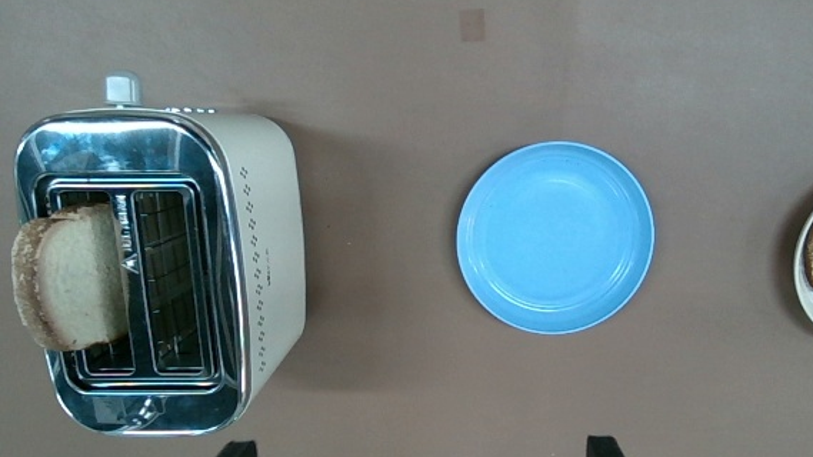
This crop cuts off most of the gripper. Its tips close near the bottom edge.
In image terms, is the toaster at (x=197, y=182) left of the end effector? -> yes
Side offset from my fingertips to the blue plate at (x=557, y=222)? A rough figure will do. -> right by 11 centimetres
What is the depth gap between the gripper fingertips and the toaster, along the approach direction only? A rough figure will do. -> 23 centimetres
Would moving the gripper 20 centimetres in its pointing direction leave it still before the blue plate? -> yes
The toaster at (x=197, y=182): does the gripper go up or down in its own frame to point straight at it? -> up
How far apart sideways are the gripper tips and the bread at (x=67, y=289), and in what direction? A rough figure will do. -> left by 26 centimetres
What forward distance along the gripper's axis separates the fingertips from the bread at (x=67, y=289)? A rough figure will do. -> 21 centimetres
